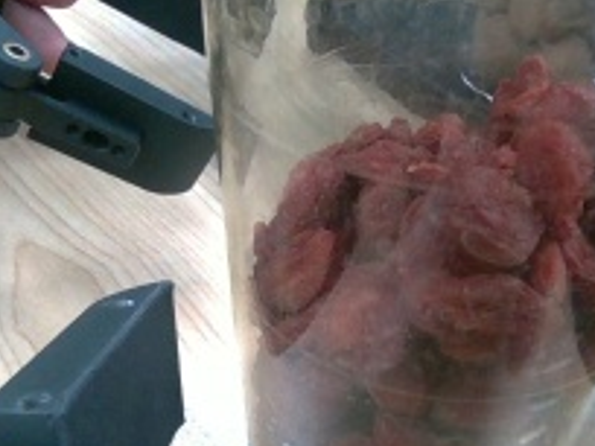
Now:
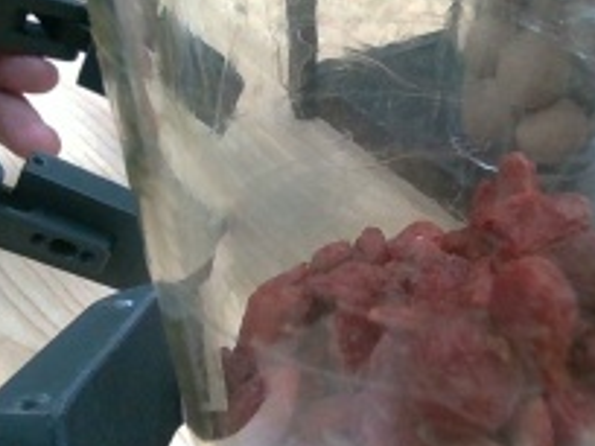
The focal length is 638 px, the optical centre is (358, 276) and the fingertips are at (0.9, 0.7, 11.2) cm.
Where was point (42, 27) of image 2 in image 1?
out of view
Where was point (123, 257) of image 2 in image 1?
[152, 152]
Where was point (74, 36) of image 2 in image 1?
out of view
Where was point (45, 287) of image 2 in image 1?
[65, 198]
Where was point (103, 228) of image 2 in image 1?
[134, 123]
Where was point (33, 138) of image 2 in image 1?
[55, 51]
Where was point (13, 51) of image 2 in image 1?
out of view
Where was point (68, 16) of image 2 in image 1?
out of view
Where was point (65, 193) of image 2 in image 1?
[99, 85]
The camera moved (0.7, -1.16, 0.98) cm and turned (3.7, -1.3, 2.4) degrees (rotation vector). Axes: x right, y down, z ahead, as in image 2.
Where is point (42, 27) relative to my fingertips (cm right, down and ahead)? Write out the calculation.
Same point in image 1: out of view, so can't triangulate
Depth ~ 21.4 cm
Right of the camera = (x - centre x) * depth / focal length = (42 - 358) * 21.4 / 638 = -10.6 cm
Down from the camera = (y - centre y) * depth / focal length = (27 - 276) * 21.4 / 638 = -8.4 cm
Offset = (right, down, depth) - fingertips = (-10.6, -8.4, 21.4) - (0.9, 0.7, 11.2) = (-11.5, -9.1, 10.2) cm
Is that point where the fingertips would close? no
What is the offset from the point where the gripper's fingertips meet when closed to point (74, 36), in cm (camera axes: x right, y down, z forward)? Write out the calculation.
Same point in image 1: out of view, so can't triangulate
Depth ~ 22.0 cm
Right of the camera ~ -9.9 cm
Down from the camera ~ -8.4 cm
Offset = (right, down, depth) - fingertips = (-9.9, -8.4, 22.0) - (0.9, 0.7, 11.2) = (-10.8, -9.1, 10.8) cm
Is that point where the fingertips would close? no
